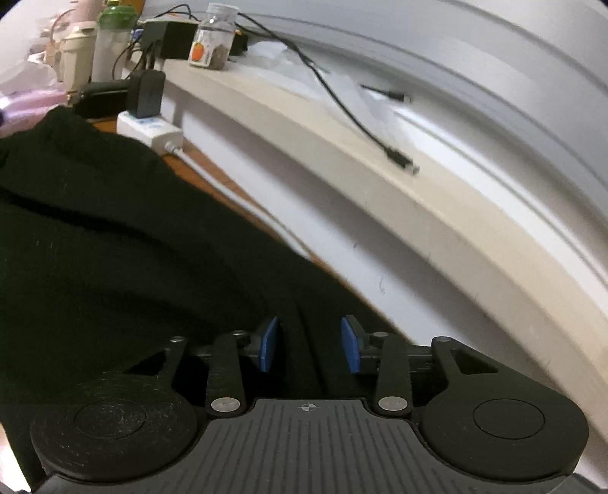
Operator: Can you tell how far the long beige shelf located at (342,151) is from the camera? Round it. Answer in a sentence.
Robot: I'd estimate 17 cm.
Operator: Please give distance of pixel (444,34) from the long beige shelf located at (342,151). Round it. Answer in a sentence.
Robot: It's about 17 cm.
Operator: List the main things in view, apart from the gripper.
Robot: dark cloth, ledge, cables, power strip, bottles and jars
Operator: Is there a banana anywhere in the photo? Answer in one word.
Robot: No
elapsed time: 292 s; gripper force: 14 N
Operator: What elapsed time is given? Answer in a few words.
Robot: 292 s
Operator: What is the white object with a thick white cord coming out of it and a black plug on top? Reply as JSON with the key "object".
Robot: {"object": "power strip"}
